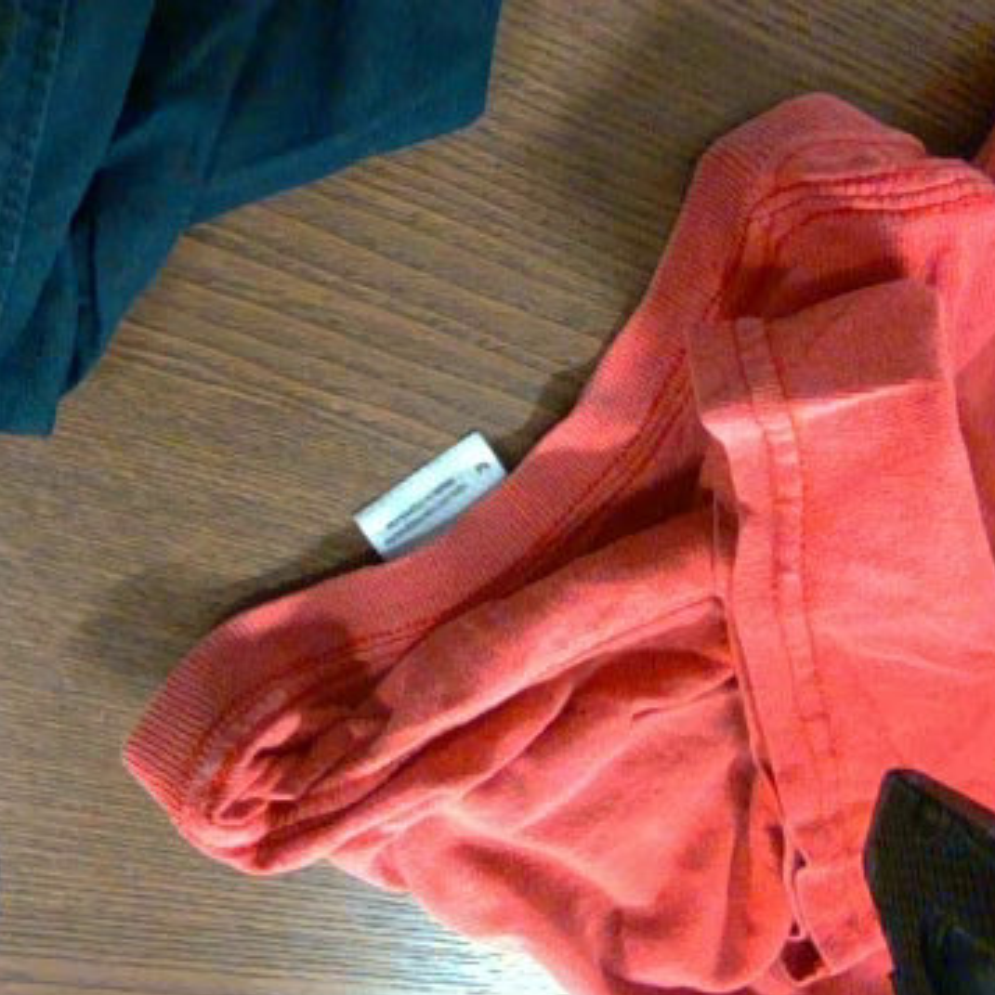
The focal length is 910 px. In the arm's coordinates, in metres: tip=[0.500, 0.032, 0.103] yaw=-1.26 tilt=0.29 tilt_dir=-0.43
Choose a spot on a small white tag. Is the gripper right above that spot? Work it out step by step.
Small white tag: at (408, 517)
Going straight down, the gripper lands at: (339, 539)
Offset right in the picture ≈ 0.015 m
Offset up in the picture ≈ 0.005 m
Picture right, in the arm's axes = (cos(yaw), sin(yaw)) = (cos(-1.26), sin(-1.26)) = (0.306, -0.952)
Picture up, in the arm's axes = (-sin(yaw), cos(yaw)) = (0.952, 0.306)
Move = offset right · picture right + offset up · picture up = 0.015 · (0.306, -0.952) + 0.005 · (0.952, 0.306) = (0.009, -0.013) m
Target = tip + move = (0.500, 0.032) + (0.009, -0.013) = (0.509, 0.019) m
Distance to move = √(0.009² + (-0.013)²) = 0.016 m
Lined up (within 0.02 m)? 0.016 < 0.02, so yes
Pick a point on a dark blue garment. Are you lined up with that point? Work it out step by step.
Dark blue garment: at (160, 110)
Going straight down, the gripper lands at: (339, 539)
Offset right in the picture ≈ -0.030 m
Offset up in the picture ≈ 0.081 m
Picture right, in the arm's axes = (cos(yaw), sin(yaw)) = (cos(-1.26), sin(-1.26)) = (0.306, -0.952)
Picture up, in the arm's axes = (-sin(yaw), cos(yaw)) = (0.952, 0.306)
Move = offset right · picture right + offset up · picture up = -0.030 · (0.306, -0.952) + 0.081 · (0.952, 0.306) = (0.068, 0.053) m
Target = tip + move = (0.500, 0.032) + (0.068, 0.053) = (0.568, 0.085) m
Distance to move = √(0.068² + 0.053²) = 0.086 m
Lined up (within 0.02 m)? 0.086 ≥ 0.02, so no
